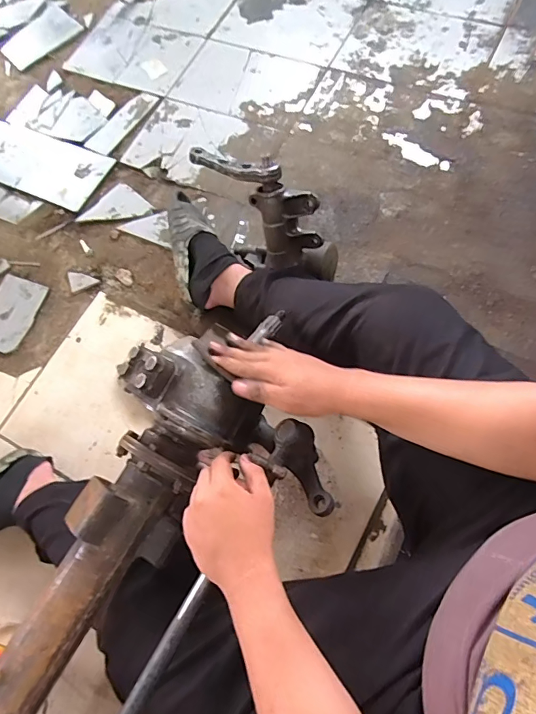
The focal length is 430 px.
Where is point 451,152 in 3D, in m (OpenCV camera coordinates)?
(0.442, -0.486, 1.057)

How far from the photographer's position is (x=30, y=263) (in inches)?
42.94

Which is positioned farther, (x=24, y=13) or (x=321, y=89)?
(x=24, y=13)

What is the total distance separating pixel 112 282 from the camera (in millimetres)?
1060

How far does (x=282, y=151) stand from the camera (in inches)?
44.59

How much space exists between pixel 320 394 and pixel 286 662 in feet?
0.879

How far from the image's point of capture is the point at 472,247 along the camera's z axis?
0.965m

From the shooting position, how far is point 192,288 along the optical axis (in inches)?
36.09

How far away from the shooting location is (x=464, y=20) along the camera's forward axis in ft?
3.896

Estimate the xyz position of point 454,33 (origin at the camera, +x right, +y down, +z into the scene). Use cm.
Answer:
(49.6, -85.4, 118.7)

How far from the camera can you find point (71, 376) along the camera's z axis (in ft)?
3.155

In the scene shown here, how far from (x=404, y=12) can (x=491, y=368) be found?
1.182 metres

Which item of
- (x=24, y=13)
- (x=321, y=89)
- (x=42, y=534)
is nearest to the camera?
(x=42, y=534)

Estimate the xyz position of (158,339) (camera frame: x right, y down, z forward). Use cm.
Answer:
(-24.6, -3.7, 98.6)

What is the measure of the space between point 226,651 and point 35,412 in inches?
26.38

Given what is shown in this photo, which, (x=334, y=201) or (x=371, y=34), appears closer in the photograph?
(x=334, y=201)

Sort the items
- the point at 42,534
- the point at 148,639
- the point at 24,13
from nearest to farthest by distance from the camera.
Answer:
the point at 148,639 → the point at 42,534 → the point at 24,13

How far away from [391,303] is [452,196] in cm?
51.8

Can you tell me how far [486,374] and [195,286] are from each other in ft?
1.941

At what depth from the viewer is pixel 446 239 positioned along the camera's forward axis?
0.981 metres

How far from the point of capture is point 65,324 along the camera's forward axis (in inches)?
40.40

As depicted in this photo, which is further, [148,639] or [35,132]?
[35,132]

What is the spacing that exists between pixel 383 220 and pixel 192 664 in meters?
0.931
